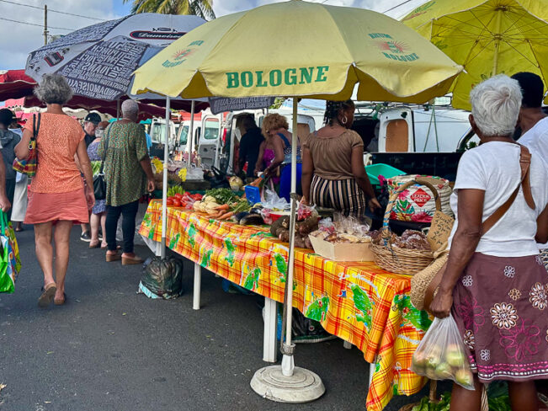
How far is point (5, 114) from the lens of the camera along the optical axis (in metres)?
8.14

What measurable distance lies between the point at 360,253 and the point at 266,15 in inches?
61.6

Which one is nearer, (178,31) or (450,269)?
(450,269)

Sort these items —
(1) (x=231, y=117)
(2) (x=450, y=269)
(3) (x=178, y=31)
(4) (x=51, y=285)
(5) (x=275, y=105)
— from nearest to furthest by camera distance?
(2) (x=450, y=269) < (4) (x=51, y=285) < (3) (x=178, y=31) < (5) (x=275, y=105) < (1) (x=231, y=117)

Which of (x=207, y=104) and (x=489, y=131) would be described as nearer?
(x=489, y=131)

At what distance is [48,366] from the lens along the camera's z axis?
4.04 meters

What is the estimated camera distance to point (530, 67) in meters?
5.65

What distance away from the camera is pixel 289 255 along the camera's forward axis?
3.73 metres

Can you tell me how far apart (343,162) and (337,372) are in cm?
163

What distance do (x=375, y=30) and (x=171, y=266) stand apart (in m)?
3.36

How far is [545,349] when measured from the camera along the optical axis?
2.75 metres

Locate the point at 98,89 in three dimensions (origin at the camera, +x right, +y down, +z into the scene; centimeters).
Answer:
(-213, -140, 661)

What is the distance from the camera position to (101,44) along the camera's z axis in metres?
6.89

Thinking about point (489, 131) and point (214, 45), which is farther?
point (214, 45)

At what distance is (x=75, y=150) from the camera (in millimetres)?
5214

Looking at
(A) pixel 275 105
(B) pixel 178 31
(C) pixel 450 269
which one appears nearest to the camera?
(C) pixel 450 269

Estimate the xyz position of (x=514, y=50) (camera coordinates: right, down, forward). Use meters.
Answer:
(2.29, -1.49, 5.63)

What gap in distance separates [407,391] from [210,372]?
1.56 metres

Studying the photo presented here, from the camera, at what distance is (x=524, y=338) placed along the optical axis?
8.93ft

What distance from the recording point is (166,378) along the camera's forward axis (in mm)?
3986

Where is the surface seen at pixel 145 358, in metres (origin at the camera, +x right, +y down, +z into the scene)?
(-1.00, 1.18, 4.32)

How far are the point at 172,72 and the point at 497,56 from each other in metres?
3.56

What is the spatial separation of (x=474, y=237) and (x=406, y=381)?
0.96 metres
